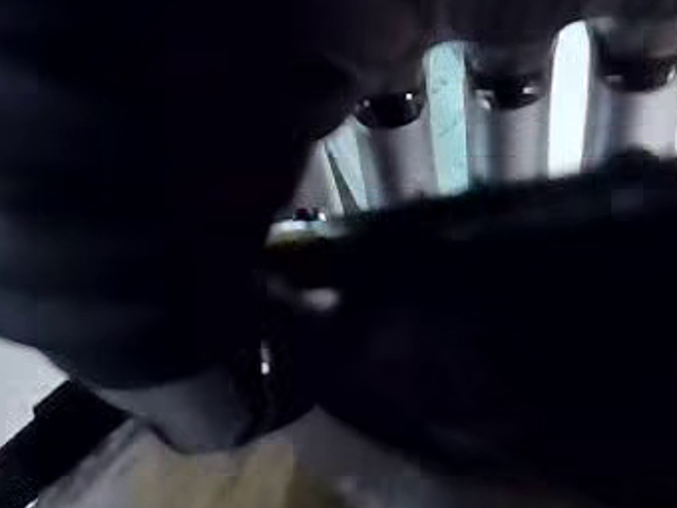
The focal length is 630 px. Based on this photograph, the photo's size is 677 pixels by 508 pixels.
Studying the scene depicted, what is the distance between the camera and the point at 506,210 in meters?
0.13

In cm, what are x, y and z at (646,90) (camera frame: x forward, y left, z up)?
(10.4, -5.0, 2.6)

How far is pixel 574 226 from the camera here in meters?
0.12

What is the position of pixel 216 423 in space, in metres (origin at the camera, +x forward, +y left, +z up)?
(0.091, 0.018, -0.025)

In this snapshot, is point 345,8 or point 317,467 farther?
point 317,467

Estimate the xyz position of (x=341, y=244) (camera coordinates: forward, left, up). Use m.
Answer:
(0.131, -0.001, 0.002)

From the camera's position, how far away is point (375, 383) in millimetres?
113

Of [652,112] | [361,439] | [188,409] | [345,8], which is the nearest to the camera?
[345,8]

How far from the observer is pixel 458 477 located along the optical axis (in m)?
0.13

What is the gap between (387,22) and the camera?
0.06 m

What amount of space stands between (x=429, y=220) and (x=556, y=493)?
6.0 cm

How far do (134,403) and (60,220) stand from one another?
0.03 metres

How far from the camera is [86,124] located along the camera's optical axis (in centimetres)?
5.7

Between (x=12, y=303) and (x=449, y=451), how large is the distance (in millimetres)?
86

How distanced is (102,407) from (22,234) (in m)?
0.10

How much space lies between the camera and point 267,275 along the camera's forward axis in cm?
11.9

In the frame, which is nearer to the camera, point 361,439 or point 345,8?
point 345,8

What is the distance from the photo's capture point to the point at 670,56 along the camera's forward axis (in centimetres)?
9.7

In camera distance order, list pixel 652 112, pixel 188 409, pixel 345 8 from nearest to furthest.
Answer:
pixel 345 8
pixel 188 409
pixel 652 112

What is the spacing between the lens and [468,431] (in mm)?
128

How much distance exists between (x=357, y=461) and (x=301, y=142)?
93mm

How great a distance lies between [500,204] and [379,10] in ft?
0.23
